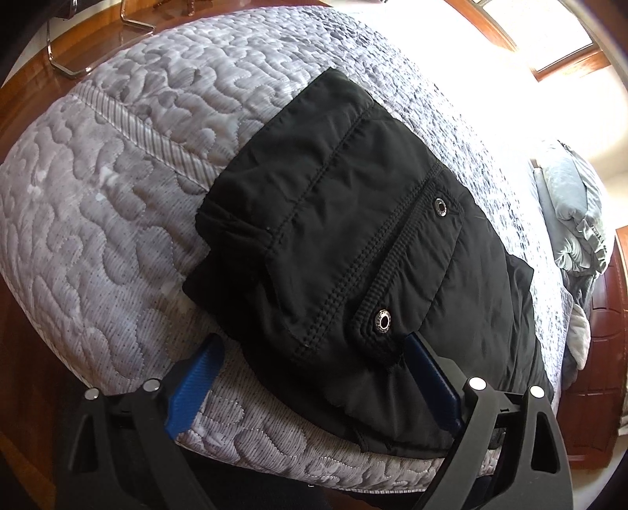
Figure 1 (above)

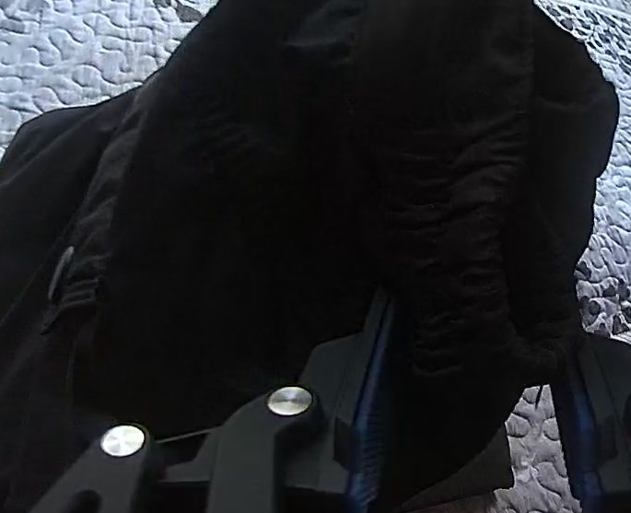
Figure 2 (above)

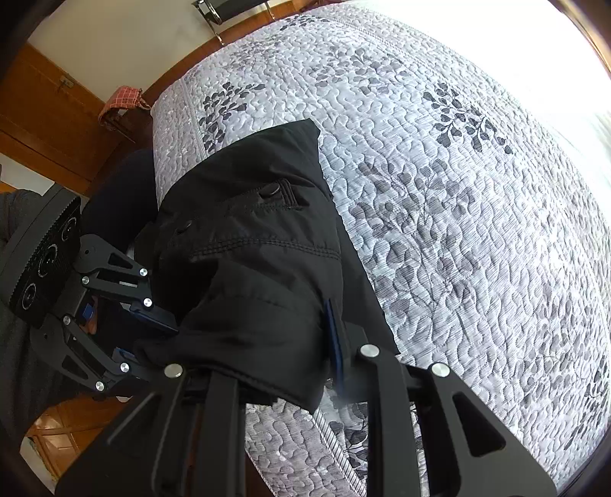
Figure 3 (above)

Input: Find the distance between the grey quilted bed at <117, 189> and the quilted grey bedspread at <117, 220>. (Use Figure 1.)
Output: around 2.0 centimeters
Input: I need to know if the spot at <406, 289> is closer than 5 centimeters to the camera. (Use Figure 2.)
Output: no
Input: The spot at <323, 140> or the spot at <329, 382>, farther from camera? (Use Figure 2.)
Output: the spot at <323, 140>
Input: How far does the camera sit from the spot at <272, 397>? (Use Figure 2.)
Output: around 8.9 centimeters
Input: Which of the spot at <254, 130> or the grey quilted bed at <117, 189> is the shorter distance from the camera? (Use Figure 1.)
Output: the grey quilted bed at <117, 189>
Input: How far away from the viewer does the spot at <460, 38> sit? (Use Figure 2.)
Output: around 9.4 centimeters
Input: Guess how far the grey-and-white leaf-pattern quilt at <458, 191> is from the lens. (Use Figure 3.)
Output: around 25.5 centimeters
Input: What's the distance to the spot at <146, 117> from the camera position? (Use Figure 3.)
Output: around 154.3 centimeters
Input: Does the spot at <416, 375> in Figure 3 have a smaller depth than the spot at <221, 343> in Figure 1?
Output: yes
